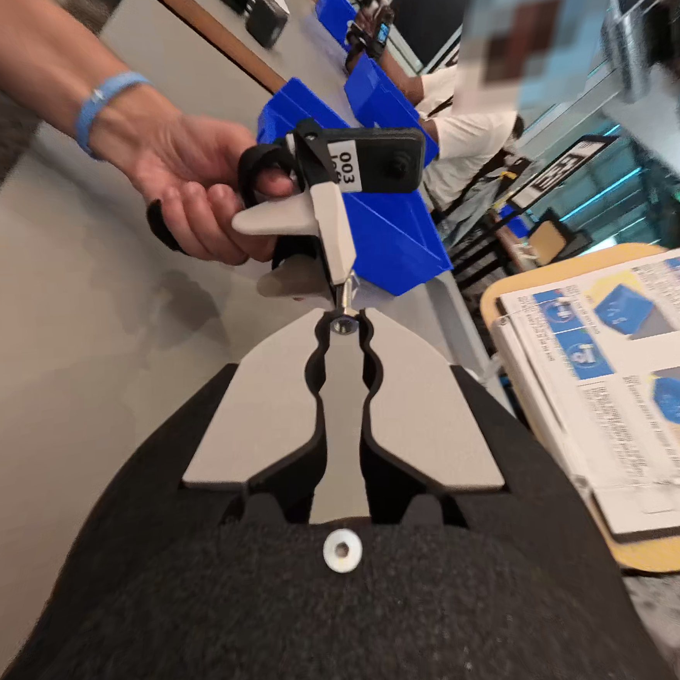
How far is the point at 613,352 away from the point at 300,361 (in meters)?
0.416

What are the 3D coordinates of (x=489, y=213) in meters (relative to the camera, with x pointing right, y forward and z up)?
(1.238, 2.512, 1.045)

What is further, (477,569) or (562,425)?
(562,425)

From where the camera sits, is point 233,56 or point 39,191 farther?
point 233,56

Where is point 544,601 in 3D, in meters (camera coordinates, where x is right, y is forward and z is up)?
(0.029, 0.044, -0.037)

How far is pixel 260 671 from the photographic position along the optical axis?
0.039 m

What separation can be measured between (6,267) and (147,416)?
125 mm

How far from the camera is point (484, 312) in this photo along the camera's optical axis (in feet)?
1.405

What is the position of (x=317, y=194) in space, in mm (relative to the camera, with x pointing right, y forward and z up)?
(-11, 157, 74)

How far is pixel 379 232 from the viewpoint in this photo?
397 mm

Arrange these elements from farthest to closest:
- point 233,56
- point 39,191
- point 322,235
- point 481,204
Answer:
point 481,204 → point 233,56 → point 39,191 → point 322,235

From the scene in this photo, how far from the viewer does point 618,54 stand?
13.264 feet

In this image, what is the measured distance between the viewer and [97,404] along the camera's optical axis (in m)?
0.193

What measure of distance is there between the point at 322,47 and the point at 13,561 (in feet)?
4.552

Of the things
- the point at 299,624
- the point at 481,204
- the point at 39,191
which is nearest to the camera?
the point at 299,624

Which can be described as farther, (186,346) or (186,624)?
(186,346)

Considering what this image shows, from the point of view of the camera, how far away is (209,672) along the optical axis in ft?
0.129

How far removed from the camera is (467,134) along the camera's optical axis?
1.107 m

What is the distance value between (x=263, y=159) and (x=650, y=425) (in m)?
0.429

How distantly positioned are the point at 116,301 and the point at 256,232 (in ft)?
0.461

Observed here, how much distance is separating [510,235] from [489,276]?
52.96 inches

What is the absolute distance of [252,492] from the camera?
6.3 centimetres

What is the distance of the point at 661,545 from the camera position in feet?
0.901
